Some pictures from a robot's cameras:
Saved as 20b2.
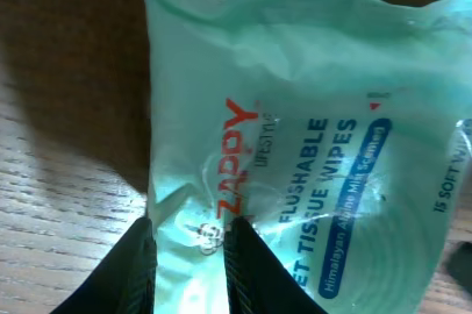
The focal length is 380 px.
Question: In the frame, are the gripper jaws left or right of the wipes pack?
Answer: left

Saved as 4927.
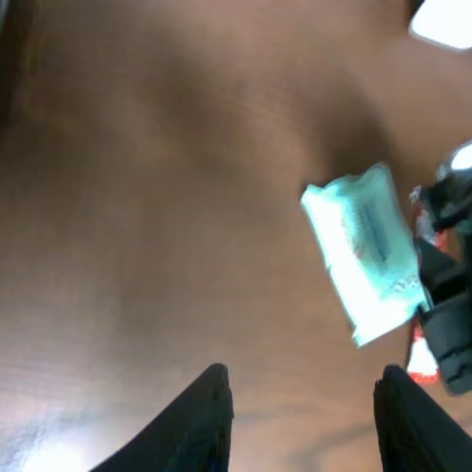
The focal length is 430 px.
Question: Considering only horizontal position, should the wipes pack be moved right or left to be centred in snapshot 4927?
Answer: left

